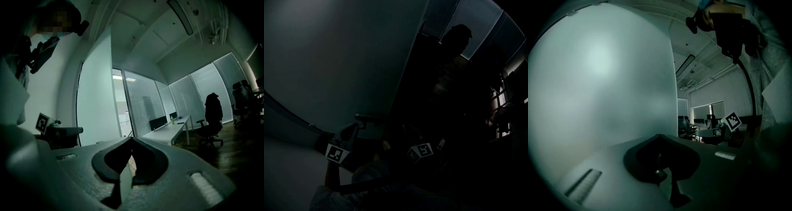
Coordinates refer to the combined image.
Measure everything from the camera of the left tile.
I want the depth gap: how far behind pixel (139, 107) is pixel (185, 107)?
0.83 m
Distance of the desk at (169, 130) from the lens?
1.07 m
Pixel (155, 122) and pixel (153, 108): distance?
0.39 m
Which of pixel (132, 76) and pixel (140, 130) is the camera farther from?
pixel (132, 76)
